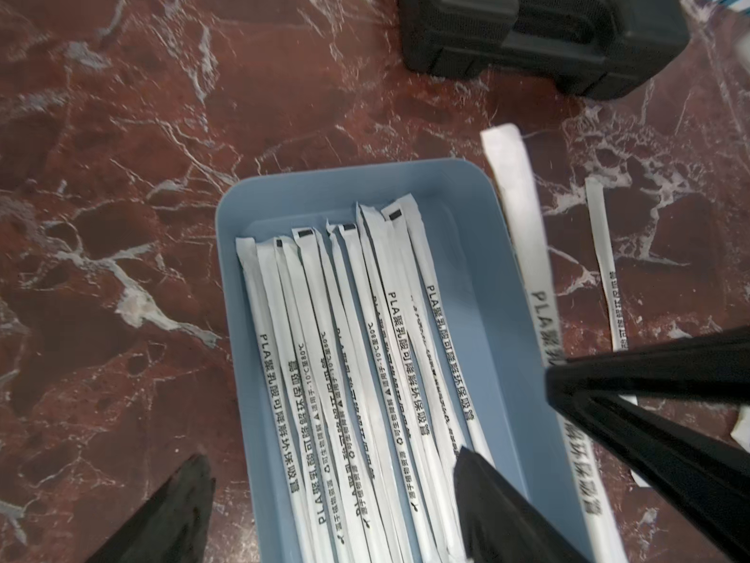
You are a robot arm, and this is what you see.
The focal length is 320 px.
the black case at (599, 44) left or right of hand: right
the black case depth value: 26.8 centimeters
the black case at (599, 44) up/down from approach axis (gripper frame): up 13.4 centimeters
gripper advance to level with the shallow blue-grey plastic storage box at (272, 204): 15.2 centimeters
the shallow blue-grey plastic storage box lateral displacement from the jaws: left 4.1 centimeters
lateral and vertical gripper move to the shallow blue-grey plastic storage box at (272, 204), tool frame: left 4.1 centimeters, up 3.6 centimeters
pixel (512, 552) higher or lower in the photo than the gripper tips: lower
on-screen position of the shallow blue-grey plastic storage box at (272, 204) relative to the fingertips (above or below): above
